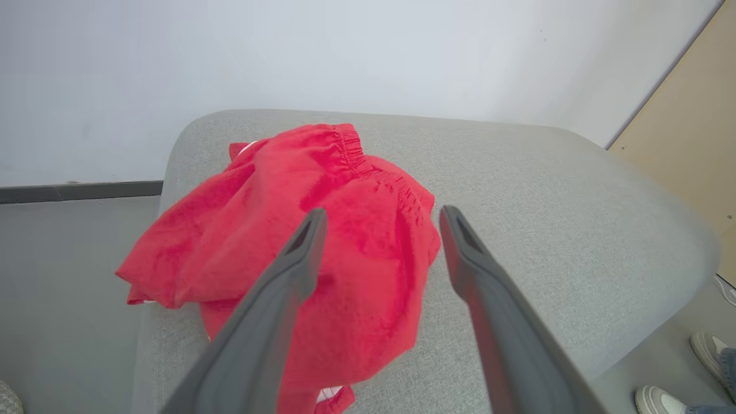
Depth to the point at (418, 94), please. 76.7cm
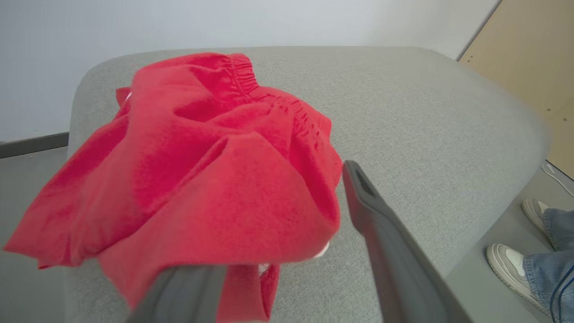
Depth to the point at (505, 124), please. 44.3cm
